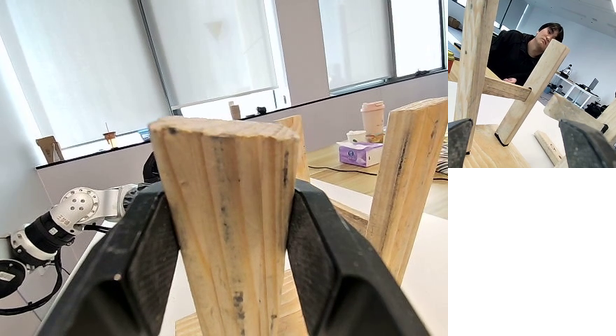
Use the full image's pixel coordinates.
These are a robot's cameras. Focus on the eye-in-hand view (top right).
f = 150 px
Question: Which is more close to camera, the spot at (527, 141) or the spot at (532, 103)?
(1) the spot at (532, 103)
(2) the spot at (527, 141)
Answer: 1

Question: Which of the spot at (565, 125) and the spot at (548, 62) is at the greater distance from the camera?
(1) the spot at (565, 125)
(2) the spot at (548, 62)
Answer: 2

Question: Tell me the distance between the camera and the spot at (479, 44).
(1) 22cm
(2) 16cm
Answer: 2

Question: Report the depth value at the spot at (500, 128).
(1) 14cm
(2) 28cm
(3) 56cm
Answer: 2

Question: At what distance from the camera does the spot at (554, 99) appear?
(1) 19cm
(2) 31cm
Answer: 1

